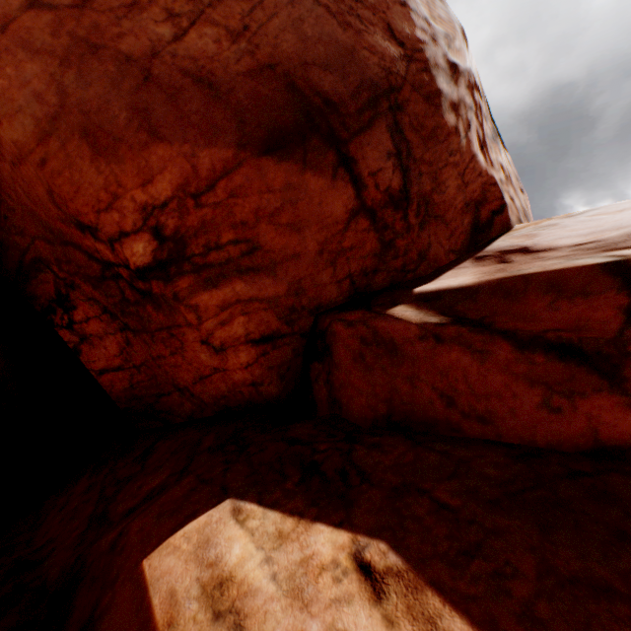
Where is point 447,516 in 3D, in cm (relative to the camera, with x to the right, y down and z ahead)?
(122, 186, 292)

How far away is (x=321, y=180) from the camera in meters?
4.90

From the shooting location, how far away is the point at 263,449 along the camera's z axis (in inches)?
172

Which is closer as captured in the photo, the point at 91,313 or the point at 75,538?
the point at 75,538

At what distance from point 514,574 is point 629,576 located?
0.73 metres

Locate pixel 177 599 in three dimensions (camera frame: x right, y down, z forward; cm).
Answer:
(-122, 252, 279)

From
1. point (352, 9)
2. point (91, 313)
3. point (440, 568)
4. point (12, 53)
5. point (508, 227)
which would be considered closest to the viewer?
point (440, 568)

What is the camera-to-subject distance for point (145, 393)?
6.32 metres

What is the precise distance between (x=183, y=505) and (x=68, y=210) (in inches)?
176

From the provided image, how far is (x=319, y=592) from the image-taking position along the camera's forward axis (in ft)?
8.51

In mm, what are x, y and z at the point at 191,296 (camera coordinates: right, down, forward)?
(-1958, -304, 4992)

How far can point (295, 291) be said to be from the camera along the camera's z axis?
551 cm

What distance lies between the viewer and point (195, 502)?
3.72 metres

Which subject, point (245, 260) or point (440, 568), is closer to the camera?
point (440, 568)

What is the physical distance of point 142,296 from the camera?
538 centimetres

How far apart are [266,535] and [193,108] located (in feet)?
17.8

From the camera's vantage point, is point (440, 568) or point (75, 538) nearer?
point (440, 568)

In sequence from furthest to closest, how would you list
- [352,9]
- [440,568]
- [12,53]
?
[352,9] → [12,53] → [440,568]

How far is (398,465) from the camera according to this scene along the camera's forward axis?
352 centimetres

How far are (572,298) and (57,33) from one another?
24.5 ft

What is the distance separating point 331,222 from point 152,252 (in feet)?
9.29

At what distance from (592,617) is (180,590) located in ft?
10.5

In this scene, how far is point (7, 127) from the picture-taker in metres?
4.20
